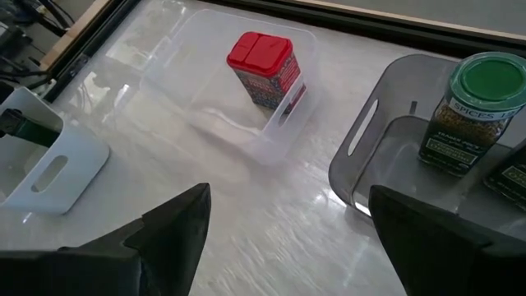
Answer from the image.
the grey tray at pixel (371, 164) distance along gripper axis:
159 millimeters
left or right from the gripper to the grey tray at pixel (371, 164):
Right
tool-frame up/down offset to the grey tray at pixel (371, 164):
Down by 57 millimeters
